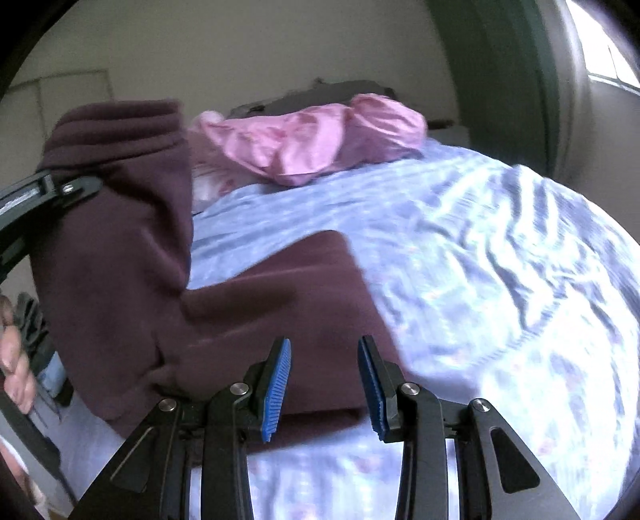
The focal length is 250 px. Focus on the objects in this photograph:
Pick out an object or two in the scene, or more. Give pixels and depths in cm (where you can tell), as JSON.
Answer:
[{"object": "pale blue striped sheet", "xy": [480, 260], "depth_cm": 28.6}, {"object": "maroon pants", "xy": [120, 248]}]

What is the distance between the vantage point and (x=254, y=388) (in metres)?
0.077

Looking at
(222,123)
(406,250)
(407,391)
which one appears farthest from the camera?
(222,123)

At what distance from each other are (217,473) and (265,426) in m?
0.025

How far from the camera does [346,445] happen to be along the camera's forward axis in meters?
0.170

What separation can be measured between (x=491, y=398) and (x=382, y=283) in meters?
0.192

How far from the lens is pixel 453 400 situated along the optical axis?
0.172 metres

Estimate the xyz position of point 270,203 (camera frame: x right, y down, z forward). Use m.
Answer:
(-0.120, -0.160, 0.526)

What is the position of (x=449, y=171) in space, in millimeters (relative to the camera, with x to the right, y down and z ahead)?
(302, -249, 499)

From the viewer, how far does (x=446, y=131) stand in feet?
4.946

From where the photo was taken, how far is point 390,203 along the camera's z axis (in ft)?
1.487

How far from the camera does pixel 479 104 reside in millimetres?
1209

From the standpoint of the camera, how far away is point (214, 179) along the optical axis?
2.333ft

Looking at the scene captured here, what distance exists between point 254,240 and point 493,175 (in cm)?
56.6

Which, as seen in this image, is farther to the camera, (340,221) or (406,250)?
(340,221)

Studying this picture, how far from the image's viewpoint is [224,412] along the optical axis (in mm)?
61

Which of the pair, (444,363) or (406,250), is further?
(406,250)

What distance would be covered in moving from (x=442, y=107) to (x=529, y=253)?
204.3 centimetres
